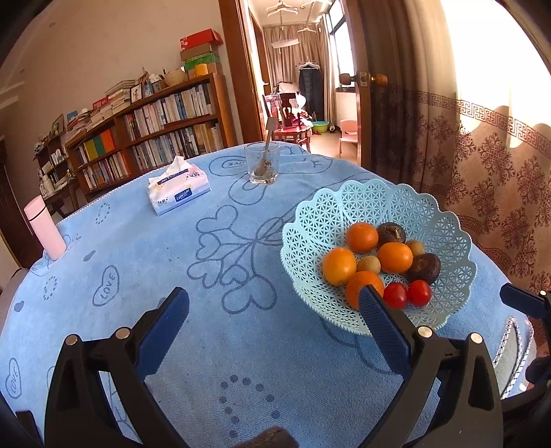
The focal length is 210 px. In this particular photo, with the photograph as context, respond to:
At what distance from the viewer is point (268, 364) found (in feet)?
0.52

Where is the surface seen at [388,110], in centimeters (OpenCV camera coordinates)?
(56.6, -57.3, 80.9)

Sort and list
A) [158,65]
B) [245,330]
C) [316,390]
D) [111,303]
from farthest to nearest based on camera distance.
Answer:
[158,65] > [111,303] > [245,330] > [316,390]

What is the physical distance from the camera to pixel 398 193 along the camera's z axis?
0.816 ft

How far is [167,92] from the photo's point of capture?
100.1cm

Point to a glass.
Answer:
(262, 164)

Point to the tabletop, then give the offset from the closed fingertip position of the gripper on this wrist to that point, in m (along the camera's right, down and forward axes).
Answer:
(179, 268), offset (-0.128, 0.021, 0.135)

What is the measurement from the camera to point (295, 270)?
203mm

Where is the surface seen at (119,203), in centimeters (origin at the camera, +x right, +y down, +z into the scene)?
(-39.0, -6.0, 43.2)

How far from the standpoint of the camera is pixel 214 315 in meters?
0.21

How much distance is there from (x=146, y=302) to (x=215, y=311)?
0.330ft

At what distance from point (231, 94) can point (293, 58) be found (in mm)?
3946

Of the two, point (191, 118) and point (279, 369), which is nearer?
point (279, 369)

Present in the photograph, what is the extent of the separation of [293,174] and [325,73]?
14.763 ft

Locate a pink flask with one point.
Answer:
[44,233]

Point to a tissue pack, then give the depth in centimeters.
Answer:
(178, 192), 38.2 centimeters

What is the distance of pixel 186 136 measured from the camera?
1.23m

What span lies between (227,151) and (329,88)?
423.6 cm

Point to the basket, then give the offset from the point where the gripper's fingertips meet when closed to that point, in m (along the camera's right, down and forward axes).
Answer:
(331, 221), offset (0.075, -0.043, 0.138)

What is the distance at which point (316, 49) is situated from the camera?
3463 mm

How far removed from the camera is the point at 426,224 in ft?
0.72

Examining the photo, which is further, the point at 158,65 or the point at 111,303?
the point at 158,65
